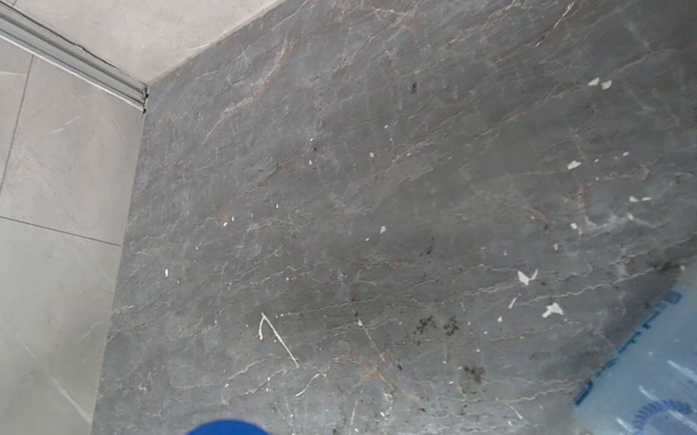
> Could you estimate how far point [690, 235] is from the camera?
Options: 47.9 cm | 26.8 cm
26.8 cm
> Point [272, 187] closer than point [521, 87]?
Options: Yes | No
No
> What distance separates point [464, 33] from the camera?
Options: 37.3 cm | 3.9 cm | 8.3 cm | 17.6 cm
37.3 cm
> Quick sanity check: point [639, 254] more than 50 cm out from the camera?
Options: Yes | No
No
